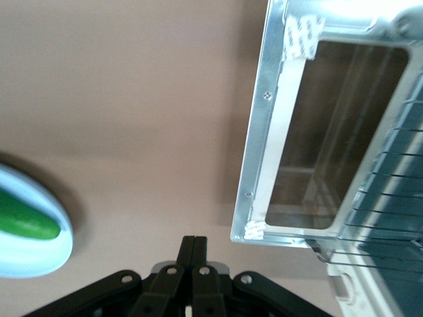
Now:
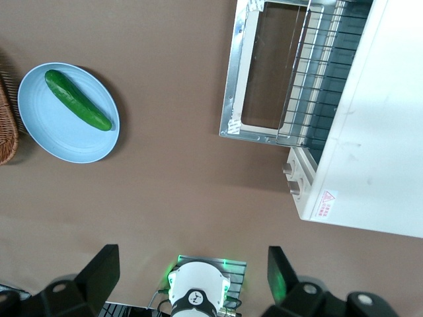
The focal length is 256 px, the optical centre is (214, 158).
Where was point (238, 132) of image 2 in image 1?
[261, 237]
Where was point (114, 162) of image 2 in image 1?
[76, 262]
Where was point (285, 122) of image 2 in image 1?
[337, 221]
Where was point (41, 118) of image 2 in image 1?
out of view
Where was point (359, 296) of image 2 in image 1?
on the gripper
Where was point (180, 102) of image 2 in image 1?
[164, 189]
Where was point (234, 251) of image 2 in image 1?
out of view
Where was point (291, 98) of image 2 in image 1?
[353, 190]
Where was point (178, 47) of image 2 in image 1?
[152, 114]
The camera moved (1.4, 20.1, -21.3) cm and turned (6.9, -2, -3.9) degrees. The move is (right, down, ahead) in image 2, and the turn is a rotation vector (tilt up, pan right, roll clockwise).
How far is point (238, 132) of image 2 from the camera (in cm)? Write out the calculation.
Match in image 1: (261, 237)
Lens distortion: small
Without the rotation = (261, 237) rotated by (-6.9, 2, 3.9) degrees = (266, 276)
Shift in y = 276 - 132 = 144 px
Pixels from centre = 276 - 158 = 118 px
Depth = (focal length * move down - pixels from centre * move ahead) / shift = (256 * 20.1 - 118 * (-21.3)) / 144 = (5145.6 - (-2513.4)) / 144 = 7659 / 144 = 53.2 cm
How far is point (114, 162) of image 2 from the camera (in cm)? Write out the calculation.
Match in image 1: (76, 262)
Lens distortion: small
Without the rotation = (76, 262) rotated by (-6.9, 2, 3.9) degrees = (72, 288)
Shift in y = 288 - 162 = 126 px
Pixels from centre = 288 - 158 = 130 px
Depth = (focal length * move down - pixels from centre * move ahead) / shift = (256 * 20.1 - 130 * (-21.3)) / 126 = (5145.6 - (-2769)) / 126 = 7914.6 / 126 = 62.8 cm
